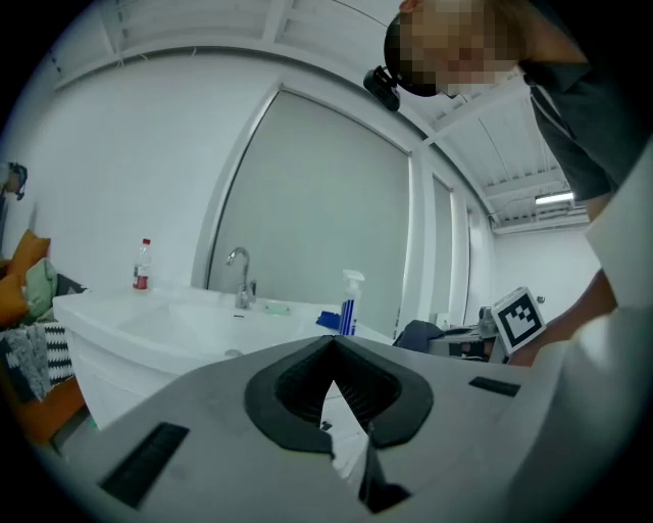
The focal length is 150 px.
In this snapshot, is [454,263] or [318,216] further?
[454,263]

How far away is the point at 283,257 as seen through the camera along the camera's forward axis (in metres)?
0.92

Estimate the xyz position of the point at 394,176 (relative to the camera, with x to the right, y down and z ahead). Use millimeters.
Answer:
(652, -857, 1363)

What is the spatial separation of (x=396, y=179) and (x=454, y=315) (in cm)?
179.8

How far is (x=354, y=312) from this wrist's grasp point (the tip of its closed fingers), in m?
0.41

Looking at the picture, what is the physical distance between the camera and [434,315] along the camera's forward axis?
1.54 m

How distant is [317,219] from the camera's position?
1021 millimetres

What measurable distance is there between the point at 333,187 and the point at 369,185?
0.37 metres

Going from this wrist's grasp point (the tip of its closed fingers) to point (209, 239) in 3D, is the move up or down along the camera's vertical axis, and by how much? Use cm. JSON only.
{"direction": "up", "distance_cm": 17.6}

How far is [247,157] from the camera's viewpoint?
0.83 meters

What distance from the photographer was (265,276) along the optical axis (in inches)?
34.50

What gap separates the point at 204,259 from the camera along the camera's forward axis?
2.296 feet

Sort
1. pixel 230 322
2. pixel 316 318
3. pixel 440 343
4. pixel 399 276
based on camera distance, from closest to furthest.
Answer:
pixel 440 343 → pixel 230 322 → pixel 316 318 → pixel 399 276

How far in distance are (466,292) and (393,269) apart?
127.1 cm

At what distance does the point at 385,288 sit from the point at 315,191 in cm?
94.3

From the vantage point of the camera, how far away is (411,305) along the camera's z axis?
123.8 cm

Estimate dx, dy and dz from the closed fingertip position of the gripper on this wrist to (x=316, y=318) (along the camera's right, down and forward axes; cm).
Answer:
(-6.5, 20.9, 57.9)

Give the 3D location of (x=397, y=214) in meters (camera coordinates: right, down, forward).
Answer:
(0.639, -0.448, 1.344)

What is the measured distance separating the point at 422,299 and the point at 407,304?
14.4cm

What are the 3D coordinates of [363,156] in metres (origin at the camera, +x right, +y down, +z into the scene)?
(0.310, -0.945, 1.215)

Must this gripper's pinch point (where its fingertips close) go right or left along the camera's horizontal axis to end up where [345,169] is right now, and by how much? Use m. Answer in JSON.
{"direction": "right", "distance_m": 0.122}

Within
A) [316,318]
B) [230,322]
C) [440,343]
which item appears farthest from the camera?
[316,318]

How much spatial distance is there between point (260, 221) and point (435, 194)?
6.676 feet

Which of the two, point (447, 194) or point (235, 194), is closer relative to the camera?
point (235, 194)

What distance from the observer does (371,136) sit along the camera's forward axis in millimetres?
1278

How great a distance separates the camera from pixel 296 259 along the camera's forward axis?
95.6 centimetres

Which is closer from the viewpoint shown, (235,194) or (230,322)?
(230,322)
